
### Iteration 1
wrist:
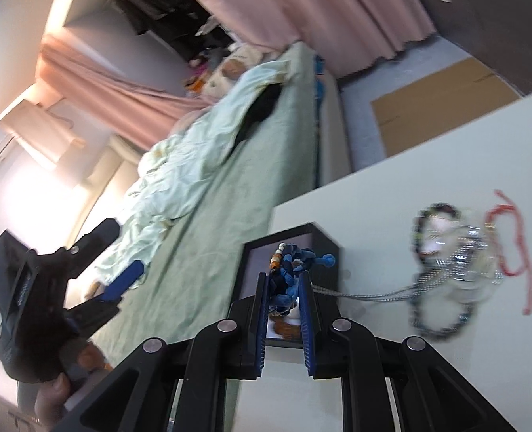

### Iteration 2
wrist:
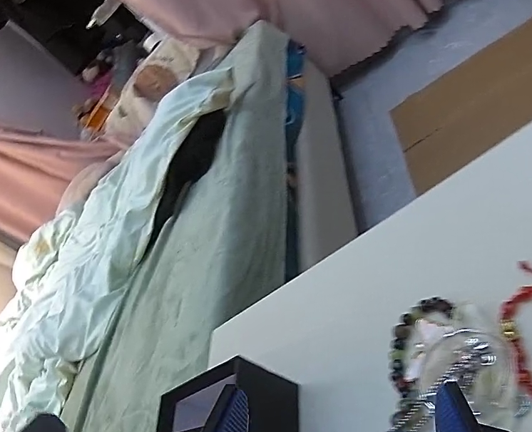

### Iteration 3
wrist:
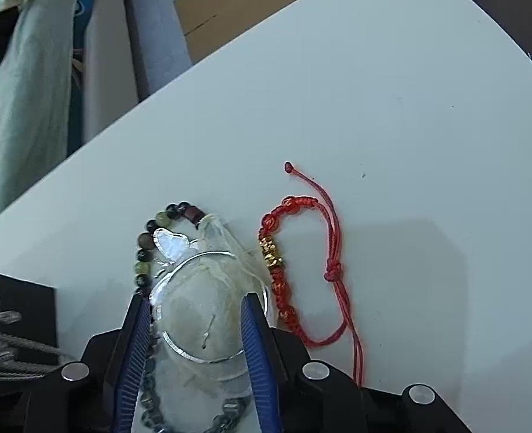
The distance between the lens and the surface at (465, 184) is 132 millimeters.
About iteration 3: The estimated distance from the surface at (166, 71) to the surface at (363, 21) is 919 millimeters.
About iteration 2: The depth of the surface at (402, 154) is 1172 millimeters.
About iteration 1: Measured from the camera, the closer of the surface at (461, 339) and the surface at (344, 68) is the surface at (461, 339).
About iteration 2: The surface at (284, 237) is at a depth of 710 millimeters.
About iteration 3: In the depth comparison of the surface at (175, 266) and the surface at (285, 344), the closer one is the surface at (285, 344).
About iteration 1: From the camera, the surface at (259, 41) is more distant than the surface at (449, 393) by 1128 millimeters.
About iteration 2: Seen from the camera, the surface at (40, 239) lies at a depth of 1512 millimeters.
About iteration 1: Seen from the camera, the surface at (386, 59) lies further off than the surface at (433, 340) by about 1115 millimeters.
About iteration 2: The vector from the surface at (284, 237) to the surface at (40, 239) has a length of 1199 millimeters.
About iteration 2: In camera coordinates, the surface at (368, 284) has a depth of 315 millimeters.
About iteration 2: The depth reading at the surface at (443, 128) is 1097 millimeters.
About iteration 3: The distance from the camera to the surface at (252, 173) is 179 millimeters.
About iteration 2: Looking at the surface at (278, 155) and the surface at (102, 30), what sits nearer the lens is the surface at (278, 155).
